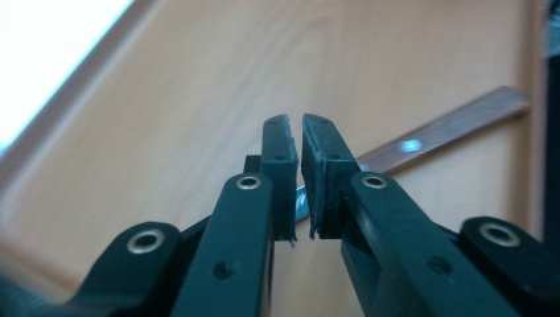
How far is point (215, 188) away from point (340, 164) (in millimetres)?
85

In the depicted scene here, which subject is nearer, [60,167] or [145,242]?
[145,242]

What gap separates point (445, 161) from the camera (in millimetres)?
139

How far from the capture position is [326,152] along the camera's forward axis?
0.085 m

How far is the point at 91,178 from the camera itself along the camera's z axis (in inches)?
6.33

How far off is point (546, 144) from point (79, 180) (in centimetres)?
24.0

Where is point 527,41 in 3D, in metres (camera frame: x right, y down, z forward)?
(0.140, -0.066, 0.161)

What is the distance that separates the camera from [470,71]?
0.159m

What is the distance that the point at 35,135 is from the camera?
17.4 cm

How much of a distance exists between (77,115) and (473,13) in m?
0.260

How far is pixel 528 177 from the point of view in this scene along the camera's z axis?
0.128m

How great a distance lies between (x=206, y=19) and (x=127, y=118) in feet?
0.305

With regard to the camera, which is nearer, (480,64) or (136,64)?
(480,64)

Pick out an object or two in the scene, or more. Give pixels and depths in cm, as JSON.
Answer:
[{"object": "riveted handle", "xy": [448, 130], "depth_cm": 14.5}]

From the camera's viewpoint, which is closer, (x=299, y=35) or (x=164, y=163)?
(x=164, y=163)

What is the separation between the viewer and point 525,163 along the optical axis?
0.132m

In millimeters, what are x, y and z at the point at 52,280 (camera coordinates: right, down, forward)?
(-107, 57, 134)

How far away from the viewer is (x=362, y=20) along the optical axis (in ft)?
0.616
